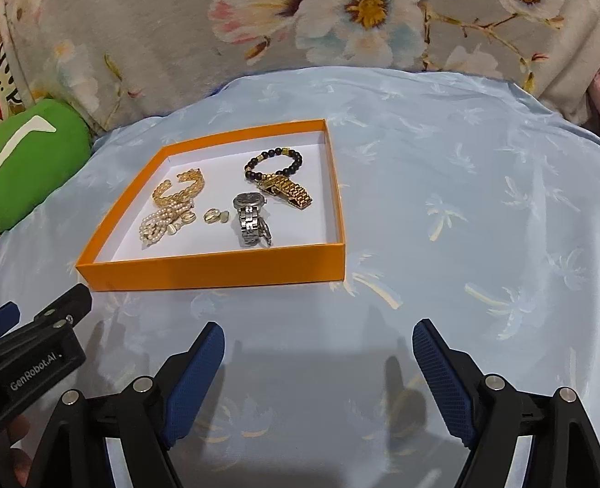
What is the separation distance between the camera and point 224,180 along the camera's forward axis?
28.8cm

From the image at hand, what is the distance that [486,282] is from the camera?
6.05 inches

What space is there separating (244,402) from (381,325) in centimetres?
8.4

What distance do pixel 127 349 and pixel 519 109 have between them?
25.38 inches

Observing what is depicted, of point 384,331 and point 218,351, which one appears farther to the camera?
point 384,331

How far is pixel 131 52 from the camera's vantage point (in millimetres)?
371

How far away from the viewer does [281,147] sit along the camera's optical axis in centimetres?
32.3

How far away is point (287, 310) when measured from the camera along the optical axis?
16.3 cm

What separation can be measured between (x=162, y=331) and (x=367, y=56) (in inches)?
19.64

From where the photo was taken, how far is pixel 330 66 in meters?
0.421

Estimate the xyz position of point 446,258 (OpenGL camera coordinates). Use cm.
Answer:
(10.0, -1.0, -17.5)

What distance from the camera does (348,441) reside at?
0.103 m

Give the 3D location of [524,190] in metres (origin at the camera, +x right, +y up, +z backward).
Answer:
(0.214, 0.054, -0.207)

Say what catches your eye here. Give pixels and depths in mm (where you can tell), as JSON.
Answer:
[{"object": "dark bead bracelet", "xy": [274, 162]}, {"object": "orange tray", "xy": [213, 270], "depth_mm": 170}, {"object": "pearl strand", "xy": [158, 224]}, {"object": "silver watch", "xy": [249, 215], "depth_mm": 203}, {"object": "green cushion", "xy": [25, 164]}, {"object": "gold chain bracelet", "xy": [181, 189]}]

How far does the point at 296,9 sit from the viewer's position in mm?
344

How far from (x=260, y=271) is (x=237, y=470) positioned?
11.3 cm

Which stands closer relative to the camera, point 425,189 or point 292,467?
point 292,467
